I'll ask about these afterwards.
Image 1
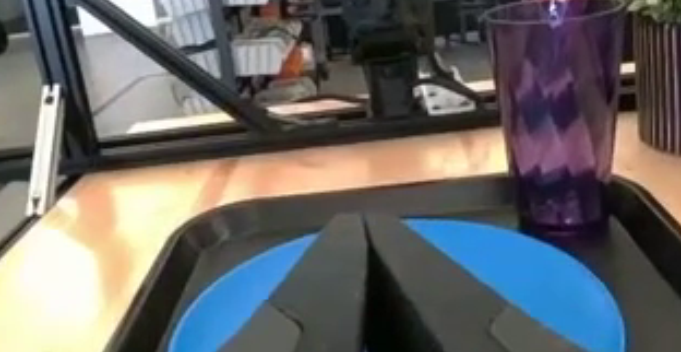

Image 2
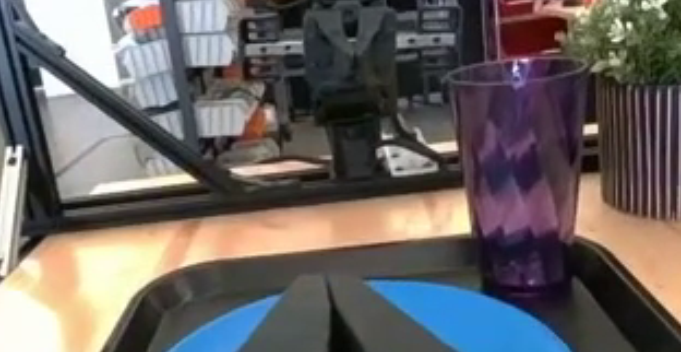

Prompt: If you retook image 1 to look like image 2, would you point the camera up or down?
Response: up

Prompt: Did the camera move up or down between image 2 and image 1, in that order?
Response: down

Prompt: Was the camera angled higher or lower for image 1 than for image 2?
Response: lower

